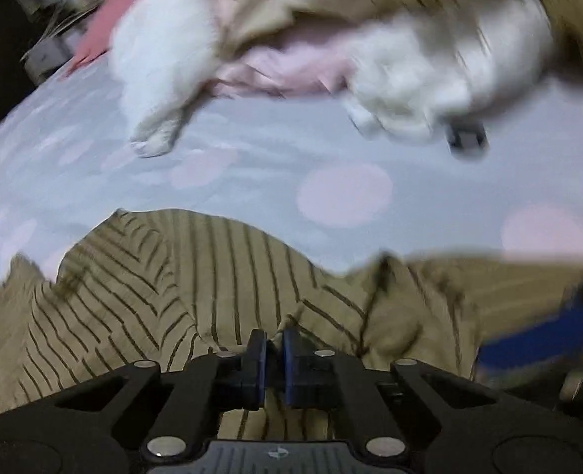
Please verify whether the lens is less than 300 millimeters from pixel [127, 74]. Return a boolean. False
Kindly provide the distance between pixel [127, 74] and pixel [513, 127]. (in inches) Looks like 17.8 inches.
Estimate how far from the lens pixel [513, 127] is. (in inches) About 9.9 inches.
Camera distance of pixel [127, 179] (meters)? The camera is 0.365 meters from pixel [127, 179].
